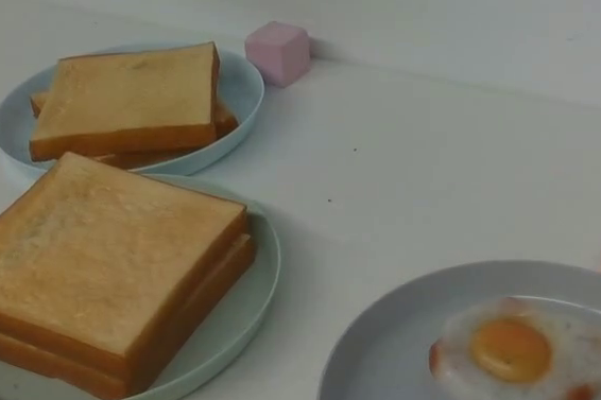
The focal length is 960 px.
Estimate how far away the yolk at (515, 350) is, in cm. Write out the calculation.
Real size: about 3.7 cm
Edges: (469, 350), (550, 350)
Size in pixels = 550 - 469 = 81 px
Distance = focal length * real size / size in pixels = 960 * 3.7 / 81 = 43.9 cm
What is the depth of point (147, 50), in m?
0.744
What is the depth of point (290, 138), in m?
0.651
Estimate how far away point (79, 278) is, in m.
0.473
